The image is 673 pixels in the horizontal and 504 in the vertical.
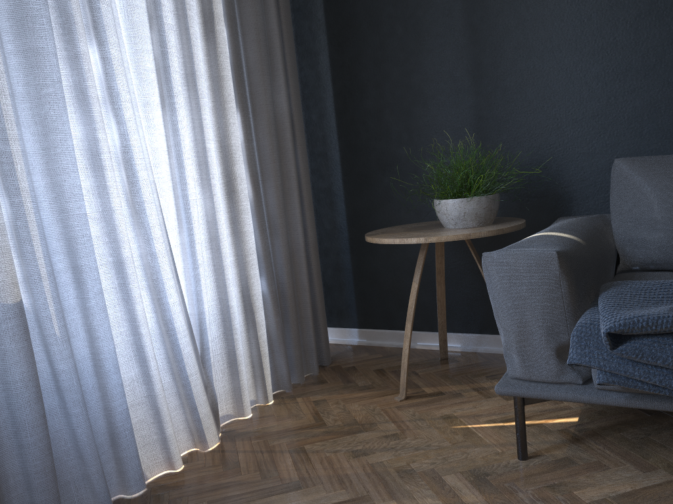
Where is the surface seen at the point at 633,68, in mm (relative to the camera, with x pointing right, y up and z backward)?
(1079, 702, -2120)

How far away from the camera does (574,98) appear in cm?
224

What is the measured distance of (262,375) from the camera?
7.31 ft

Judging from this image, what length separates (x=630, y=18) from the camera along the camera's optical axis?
82.6 inches

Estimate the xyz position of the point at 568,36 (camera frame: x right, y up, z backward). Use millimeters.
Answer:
(880, 853, -2208)

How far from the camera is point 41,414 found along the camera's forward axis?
57.0 inches

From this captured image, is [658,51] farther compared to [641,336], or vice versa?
[658,51]

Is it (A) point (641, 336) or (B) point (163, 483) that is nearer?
(A) point (641, 336)

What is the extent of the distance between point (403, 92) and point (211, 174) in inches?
40.4

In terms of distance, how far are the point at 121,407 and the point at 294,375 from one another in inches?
35.9

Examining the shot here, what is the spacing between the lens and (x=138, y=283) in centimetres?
168

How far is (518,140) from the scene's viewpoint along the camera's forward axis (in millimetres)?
2368

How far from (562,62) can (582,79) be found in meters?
0.10

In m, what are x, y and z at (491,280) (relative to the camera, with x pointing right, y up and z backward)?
(0.43, -0.05, -1.62)

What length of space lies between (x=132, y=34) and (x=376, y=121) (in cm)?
121

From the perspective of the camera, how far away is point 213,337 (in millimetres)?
2068

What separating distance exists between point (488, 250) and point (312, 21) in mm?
1350

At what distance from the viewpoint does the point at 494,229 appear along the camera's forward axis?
76.3 inches

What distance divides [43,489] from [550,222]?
1.98 m

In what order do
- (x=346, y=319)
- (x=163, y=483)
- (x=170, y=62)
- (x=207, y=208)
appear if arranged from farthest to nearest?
1. (x=346, y=319)
2. (x=207, y=208)
3. (x=170, y=62)
4. (x=163, y=483)

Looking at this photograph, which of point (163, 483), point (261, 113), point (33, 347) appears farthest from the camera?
point (261, 113)

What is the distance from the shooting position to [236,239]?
7.07 ft

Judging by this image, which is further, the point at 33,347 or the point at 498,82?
the point at 498,82
